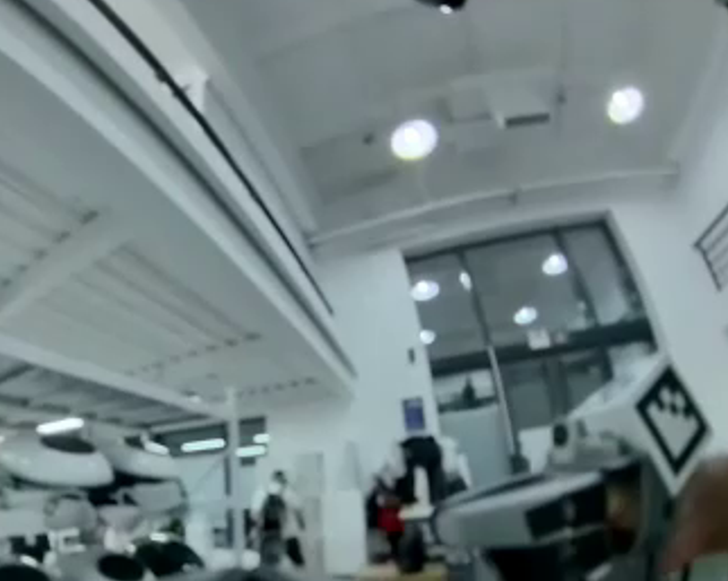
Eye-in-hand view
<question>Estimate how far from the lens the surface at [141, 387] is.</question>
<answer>0.89 m</answer>
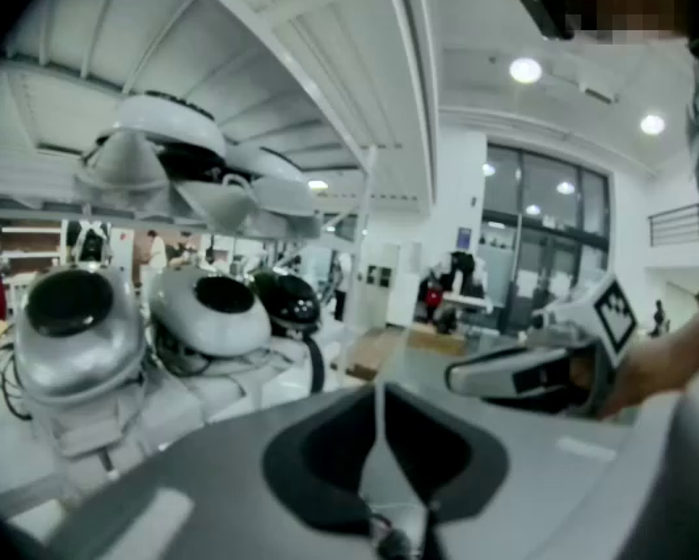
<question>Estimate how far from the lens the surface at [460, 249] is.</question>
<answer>3.54 m</answer>
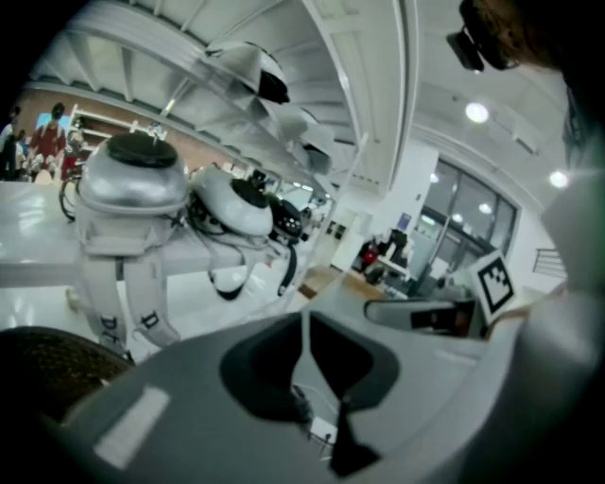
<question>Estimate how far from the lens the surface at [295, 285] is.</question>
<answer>1.11 m</answer>
